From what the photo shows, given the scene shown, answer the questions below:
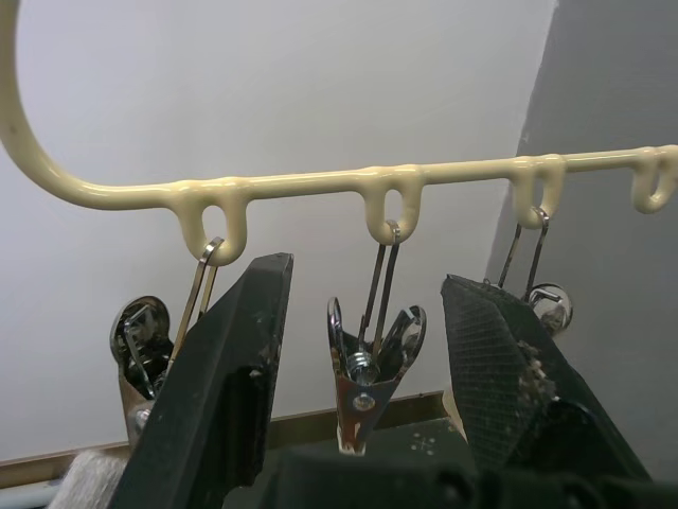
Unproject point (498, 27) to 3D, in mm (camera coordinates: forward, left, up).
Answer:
(594, -227, 322)

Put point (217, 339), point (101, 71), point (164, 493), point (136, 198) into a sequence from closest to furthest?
1. point (164, 493)
2. point (217, 339)
3. point (136, 198)
4. point (101, 71)

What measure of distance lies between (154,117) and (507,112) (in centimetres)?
51.7

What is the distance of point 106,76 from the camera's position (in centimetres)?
46.5

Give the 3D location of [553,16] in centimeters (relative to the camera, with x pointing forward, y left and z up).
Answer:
(62.6, -32.3, 35.5)

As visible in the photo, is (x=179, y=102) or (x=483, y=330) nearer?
(x=483, y=330)

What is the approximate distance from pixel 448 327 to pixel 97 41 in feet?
1.669

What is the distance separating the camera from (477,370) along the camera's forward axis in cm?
8.3

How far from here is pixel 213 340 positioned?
0.069 m

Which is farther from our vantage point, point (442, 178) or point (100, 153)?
point (100, 153)

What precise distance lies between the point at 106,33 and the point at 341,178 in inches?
17.94

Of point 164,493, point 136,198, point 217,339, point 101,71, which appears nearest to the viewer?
point 164,493

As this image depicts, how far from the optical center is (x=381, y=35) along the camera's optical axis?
1.768ft

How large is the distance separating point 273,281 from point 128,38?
1.610 ft

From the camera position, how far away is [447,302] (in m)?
0.107

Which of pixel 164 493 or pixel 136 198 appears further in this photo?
pixel 136 198

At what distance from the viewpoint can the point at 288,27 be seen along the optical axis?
49.8 centimetres

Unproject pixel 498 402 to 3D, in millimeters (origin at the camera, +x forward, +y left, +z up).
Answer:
(73, -28, -26)

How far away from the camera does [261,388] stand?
64mm

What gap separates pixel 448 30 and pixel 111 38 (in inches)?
16.47

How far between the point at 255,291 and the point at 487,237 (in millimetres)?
720

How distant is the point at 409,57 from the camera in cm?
56.6

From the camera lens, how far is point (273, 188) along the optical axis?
127 millimetres
